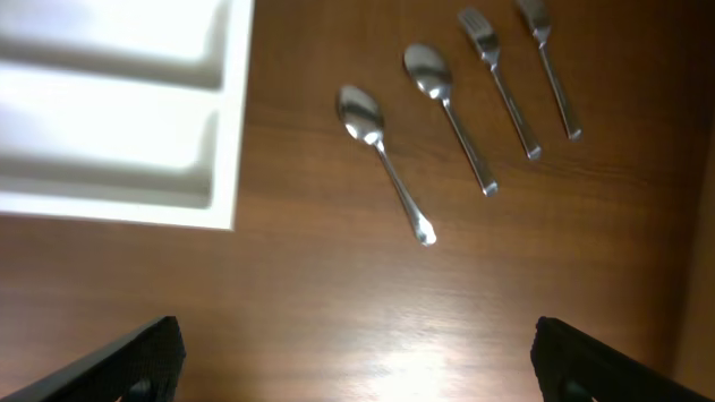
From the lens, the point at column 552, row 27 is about 17.0 in away.
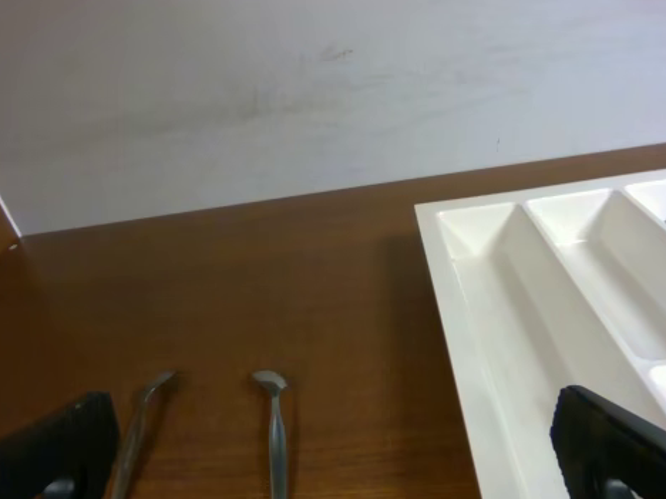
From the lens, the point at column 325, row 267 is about 18.0 in away.
